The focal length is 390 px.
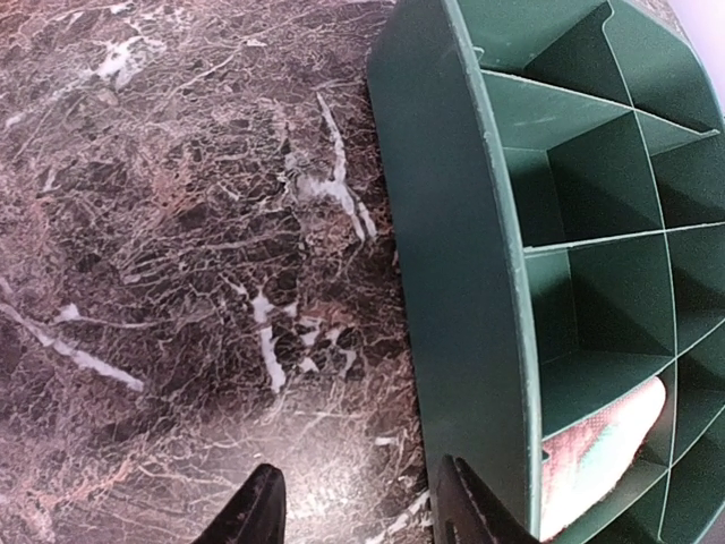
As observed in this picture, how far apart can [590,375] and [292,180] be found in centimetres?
15.9

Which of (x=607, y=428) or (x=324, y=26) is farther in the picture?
(x=324, y=26)

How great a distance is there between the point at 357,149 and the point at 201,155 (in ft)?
0.223

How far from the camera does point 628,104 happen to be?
13.9cm

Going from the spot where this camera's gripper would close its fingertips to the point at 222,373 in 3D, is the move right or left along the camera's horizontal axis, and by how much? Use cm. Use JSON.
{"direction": "left", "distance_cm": 5.3}

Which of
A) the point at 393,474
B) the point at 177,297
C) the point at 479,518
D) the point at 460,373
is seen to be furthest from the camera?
the point at 393,474

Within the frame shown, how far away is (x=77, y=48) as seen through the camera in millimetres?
129

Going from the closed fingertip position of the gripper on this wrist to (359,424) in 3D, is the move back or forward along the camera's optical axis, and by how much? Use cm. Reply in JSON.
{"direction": "forward", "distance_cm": 6.5}

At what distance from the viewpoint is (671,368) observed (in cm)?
13.6

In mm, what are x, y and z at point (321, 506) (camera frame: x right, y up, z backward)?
(-14, -101, -148)

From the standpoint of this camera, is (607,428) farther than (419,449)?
No

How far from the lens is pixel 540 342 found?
0.622 ft

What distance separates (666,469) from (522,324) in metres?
0.151

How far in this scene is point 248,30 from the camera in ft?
0.511

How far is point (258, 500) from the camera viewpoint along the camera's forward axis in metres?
0.071

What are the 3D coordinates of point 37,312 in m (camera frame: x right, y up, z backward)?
(-0.126, -0.015, -0.119)

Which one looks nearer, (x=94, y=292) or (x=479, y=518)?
(x=479, y=518)

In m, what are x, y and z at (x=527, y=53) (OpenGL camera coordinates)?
(0.100, 0.126, -0.183)

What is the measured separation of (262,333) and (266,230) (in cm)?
4.1

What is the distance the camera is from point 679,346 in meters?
0.142

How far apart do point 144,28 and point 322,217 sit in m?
0.127

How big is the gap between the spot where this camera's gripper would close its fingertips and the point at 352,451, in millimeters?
66

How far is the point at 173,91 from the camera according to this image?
14.3 cm

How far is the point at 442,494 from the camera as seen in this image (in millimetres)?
86

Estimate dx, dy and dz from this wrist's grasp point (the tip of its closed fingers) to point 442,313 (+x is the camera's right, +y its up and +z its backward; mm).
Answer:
(27, 41, -33)

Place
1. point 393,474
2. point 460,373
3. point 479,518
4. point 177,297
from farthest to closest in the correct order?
point 393,474 → point 177,297 → point 460,373 → point 479,518

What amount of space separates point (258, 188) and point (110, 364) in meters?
0.093
